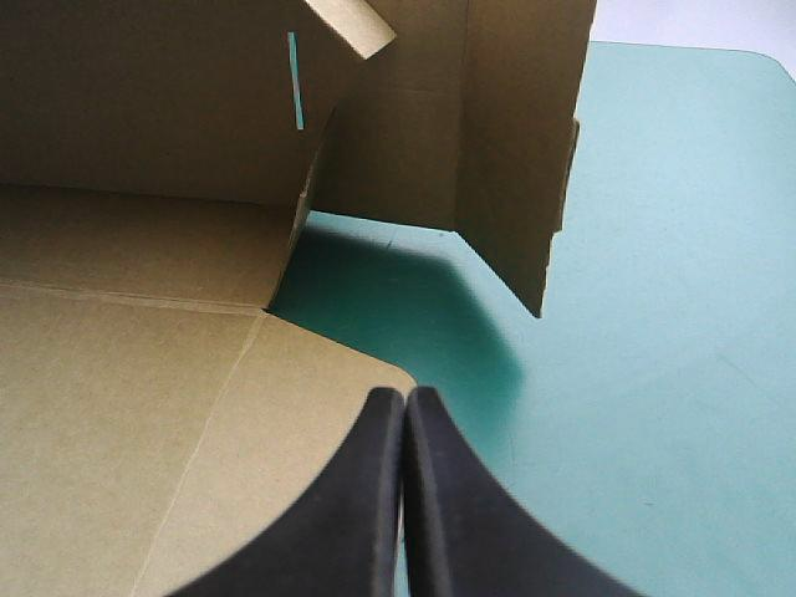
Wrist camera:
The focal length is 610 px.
How far is it, along the gripper's heading, from the fingertips to the box located at (175,136)? Answer in millimeters.
approximately 289 millimetres
how much left or right till im lined up with the box located at (175,136)
Answer in millimeters.
140 millimetres left
